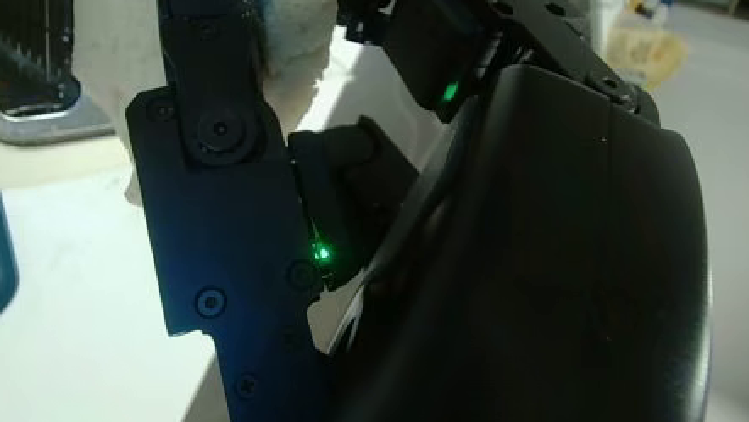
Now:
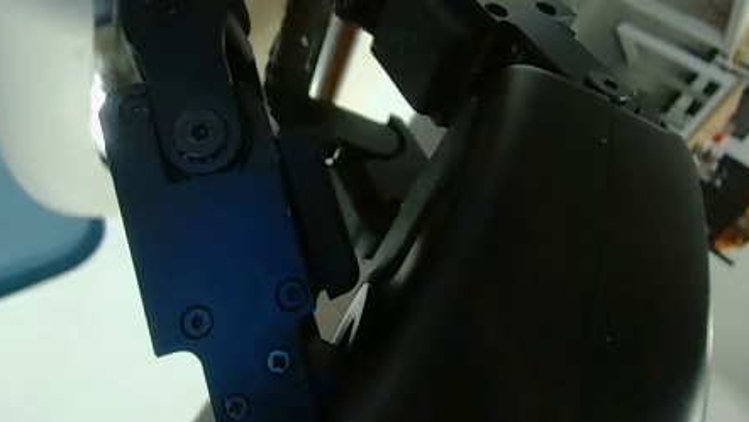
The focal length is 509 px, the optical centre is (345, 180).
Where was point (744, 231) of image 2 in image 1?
hidden
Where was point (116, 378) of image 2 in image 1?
out of view
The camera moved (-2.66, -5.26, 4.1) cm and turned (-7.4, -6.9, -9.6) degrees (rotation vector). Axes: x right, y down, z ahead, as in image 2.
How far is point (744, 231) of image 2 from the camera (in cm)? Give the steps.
In image 1: hidden, so can't triangulate
Estimated depth ≈ 360.6 cm
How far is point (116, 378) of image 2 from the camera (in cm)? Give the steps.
In image 1: out of view, so can't triangulate
Estimated depth ≈ 50.8 cm
